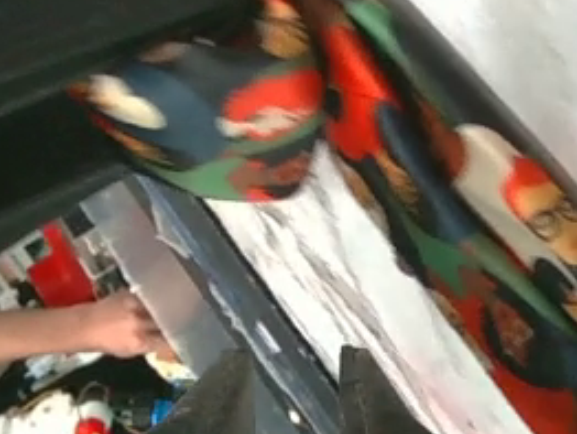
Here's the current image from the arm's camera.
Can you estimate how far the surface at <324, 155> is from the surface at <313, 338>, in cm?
roughly 13.3 cm
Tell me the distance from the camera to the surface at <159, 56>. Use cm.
Close to 13.6 cm.
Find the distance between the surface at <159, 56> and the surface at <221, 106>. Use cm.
Around 1.2 cm, point to point.
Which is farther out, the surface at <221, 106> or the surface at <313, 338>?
The surface at <313, 338> is deeper.
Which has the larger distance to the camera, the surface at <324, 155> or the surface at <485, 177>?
It's the surface at <324, 155>.
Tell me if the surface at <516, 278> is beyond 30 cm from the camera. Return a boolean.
False
